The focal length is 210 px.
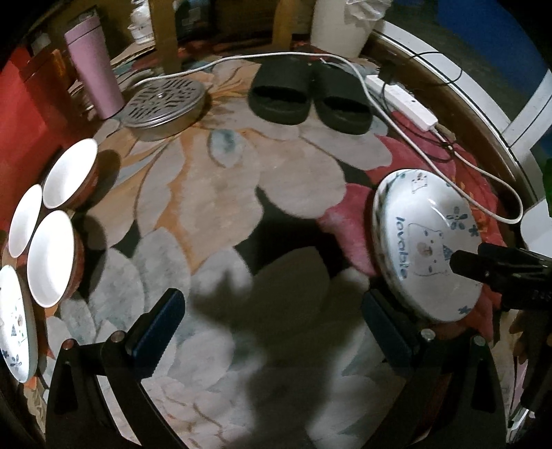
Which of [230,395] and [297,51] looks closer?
[230,395]

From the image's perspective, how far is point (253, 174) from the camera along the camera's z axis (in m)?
0.242

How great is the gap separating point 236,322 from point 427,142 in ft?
1.493

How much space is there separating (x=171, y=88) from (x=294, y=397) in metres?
0.436

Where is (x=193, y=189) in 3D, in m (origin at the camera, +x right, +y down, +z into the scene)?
(-0.093, -0.046, 0.227)

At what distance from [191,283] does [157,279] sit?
1.49 inches

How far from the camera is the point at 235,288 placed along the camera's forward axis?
7.56 inches

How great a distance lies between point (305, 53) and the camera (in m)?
0.355

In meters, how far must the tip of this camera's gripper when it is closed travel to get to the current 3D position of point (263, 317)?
0.071

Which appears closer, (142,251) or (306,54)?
(142,251)

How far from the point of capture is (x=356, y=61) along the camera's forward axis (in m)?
0.446

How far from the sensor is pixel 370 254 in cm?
21.8

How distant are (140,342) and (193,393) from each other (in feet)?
0.462

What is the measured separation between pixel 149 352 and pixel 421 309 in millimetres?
208

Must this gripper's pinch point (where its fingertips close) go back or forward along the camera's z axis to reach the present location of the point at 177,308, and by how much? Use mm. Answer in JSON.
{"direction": "back", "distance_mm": 32}

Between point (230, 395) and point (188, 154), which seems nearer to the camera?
point (230, 395)

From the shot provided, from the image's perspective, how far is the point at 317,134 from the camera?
0.925ft

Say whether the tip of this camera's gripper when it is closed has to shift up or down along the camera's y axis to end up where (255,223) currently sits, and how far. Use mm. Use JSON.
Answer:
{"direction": "up", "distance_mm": 41}

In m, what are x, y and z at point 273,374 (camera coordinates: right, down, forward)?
(-0.002, 0.133, 0.164)

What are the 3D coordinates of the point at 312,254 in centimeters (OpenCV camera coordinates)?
(3.8, 2.4, 21.2)

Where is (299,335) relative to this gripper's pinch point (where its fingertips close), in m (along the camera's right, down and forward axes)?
(0.023, 0.063, 0.050)

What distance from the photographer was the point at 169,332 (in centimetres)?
8.6

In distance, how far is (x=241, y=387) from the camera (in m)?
0.156

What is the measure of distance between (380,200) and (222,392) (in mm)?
248

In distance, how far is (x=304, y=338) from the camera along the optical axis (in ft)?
0.590

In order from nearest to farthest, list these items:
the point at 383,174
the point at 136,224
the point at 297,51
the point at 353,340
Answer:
the point at 353,340 < the point at 136,224 < the point at 383,174 < the point at 297,51

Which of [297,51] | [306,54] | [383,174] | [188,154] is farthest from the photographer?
[297,51]
